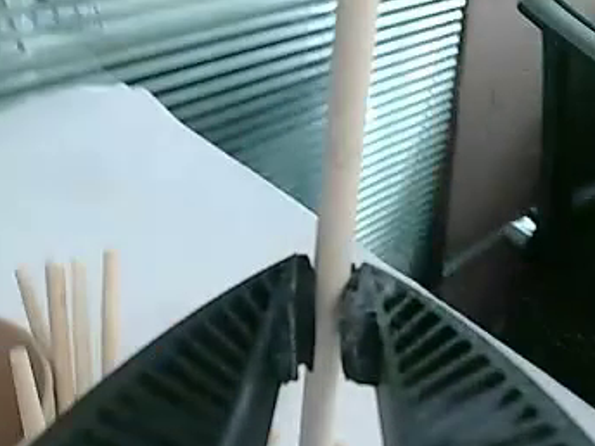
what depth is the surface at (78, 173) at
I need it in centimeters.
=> around 63.8 cm
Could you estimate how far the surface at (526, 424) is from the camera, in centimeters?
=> around 9.3 cm
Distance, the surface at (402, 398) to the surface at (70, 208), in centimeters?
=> around 54.0 cm
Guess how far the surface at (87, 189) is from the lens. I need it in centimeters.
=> around 62.4 cm
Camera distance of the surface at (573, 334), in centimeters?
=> around 82.2 cm
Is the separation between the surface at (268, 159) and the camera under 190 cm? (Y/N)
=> Y
